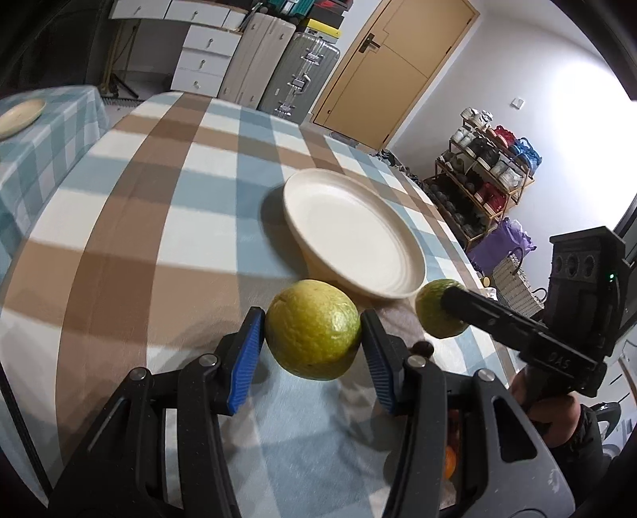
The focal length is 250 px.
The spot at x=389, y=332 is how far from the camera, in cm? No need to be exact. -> 22 centimeters
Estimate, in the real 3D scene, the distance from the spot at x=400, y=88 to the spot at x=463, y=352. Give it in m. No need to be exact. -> 2.58 meters
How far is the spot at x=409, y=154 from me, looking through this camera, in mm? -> 2313 millimeters
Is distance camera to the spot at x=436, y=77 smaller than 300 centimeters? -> Yes
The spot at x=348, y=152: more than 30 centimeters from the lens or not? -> Yes
